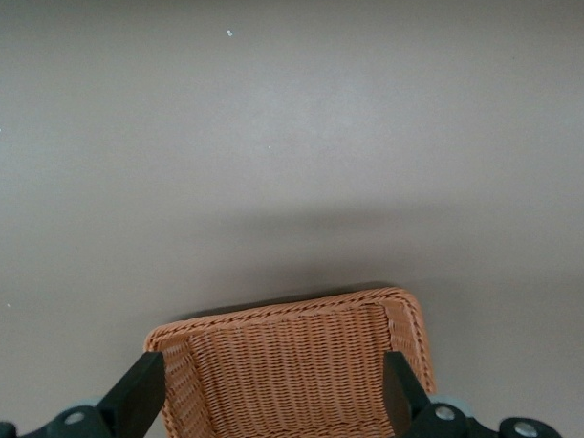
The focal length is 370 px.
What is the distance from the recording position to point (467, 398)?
19.92 inches

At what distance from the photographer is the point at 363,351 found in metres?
0.50

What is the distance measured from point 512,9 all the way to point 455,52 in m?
0.08

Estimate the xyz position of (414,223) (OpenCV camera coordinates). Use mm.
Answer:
(158, 6, 474)

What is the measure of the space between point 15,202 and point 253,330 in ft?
1.21

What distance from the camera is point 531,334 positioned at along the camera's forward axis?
1.594 ft

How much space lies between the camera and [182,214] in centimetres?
49.3

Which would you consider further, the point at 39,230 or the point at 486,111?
the point at 39,230

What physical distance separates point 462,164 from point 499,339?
0.793ft

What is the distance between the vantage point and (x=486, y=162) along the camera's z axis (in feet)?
1.50

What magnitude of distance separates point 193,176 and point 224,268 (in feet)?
0.42

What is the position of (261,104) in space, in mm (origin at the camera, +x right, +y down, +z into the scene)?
(-38, -143, 465)

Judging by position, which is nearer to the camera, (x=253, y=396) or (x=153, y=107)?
(x=153, y=107)

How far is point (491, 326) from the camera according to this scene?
19.22 inches

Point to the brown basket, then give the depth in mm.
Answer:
(420, 339), 435 mm

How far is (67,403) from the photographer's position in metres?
0.55

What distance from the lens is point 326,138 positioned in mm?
466
